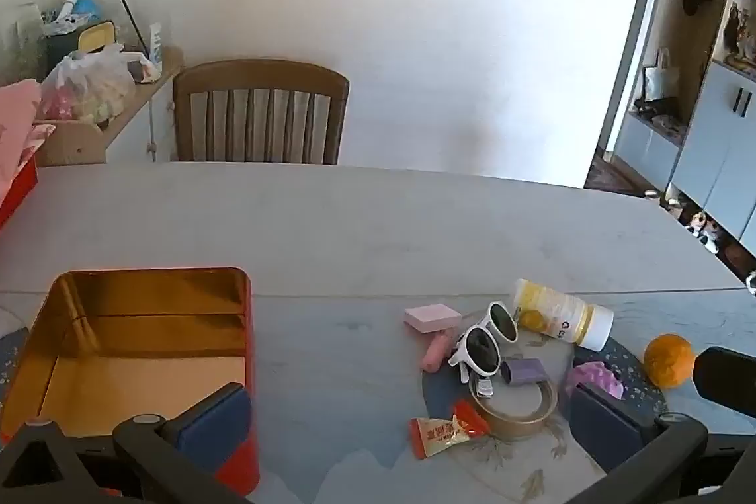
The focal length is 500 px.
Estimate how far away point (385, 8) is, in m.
1.169
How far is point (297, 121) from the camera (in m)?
1.240
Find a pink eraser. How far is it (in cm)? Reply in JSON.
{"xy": [424, 319], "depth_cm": 45.5}
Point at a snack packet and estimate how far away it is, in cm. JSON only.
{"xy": [432, 435], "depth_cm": 36.0}
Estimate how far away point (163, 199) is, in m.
0.595
